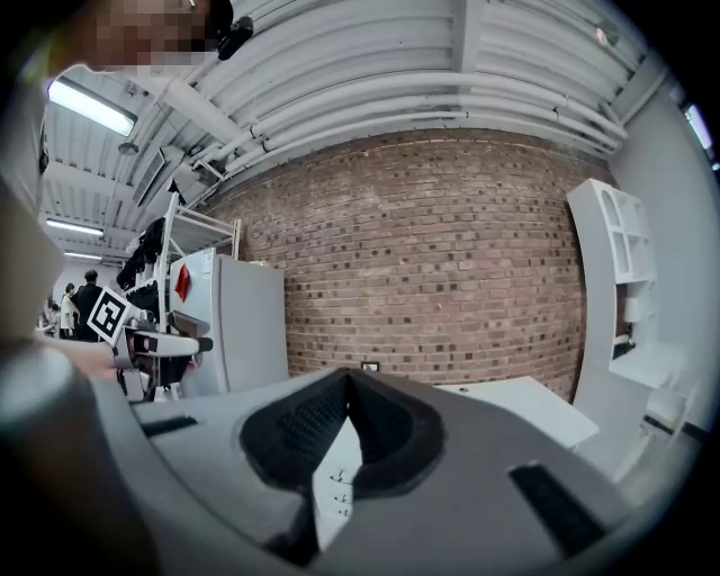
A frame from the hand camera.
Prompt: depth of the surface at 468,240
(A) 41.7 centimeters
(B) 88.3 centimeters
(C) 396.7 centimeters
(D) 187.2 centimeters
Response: B

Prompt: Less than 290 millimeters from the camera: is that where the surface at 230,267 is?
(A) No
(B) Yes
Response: A

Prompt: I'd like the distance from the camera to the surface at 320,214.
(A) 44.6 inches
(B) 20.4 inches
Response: A

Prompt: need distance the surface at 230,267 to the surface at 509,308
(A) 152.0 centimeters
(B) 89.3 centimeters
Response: A

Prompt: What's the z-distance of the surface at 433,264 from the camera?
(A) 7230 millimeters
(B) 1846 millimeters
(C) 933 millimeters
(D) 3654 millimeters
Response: C

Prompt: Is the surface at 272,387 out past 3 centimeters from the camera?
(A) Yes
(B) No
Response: A

